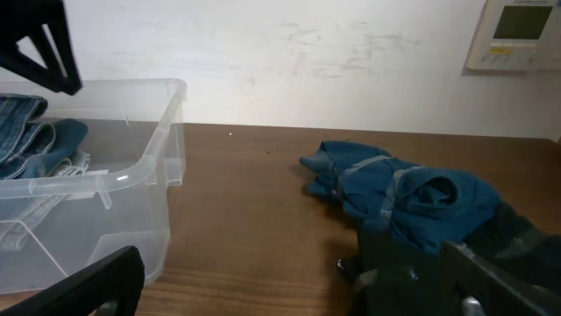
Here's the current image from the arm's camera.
Measured from the camera, the closer of pixel (31, 91) and pixel (268, 59) is pixel (31, 91).
In the comparison between pixel (127, 190) and pixel (207, 145), the closer to the camera is pixel (127, 190).
The range from the camera to pixel (431, 216) is 0.294 metres.
Looking through the camera, pixel (140, 55) is about 0.573 metres away.
The range from the camera to pixel (444, 110) is 0.599 metres.
Taking depth into account, pixel (31, 91) and pixel (127, 190) are 0.308 metres apart.
